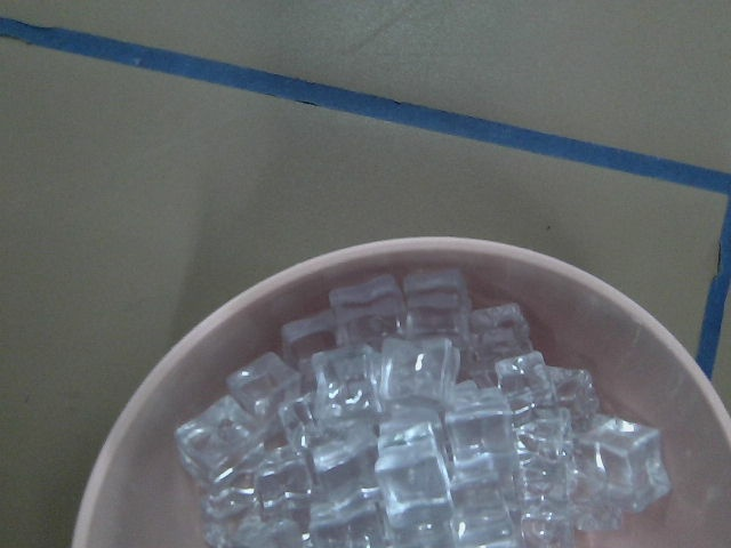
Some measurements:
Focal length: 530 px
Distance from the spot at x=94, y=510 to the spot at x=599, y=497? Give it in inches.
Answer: Roughly 6.7 inches
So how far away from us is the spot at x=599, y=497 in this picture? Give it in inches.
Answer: Roughly 7.7 inches
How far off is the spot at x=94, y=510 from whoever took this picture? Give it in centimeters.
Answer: Roughly 14.6 centimeters
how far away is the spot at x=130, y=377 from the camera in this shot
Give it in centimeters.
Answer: Roughly 24.1 centimeters
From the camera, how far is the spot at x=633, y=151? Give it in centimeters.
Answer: Roughly 25.2 centimeters
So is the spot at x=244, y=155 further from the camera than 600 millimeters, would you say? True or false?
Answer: False
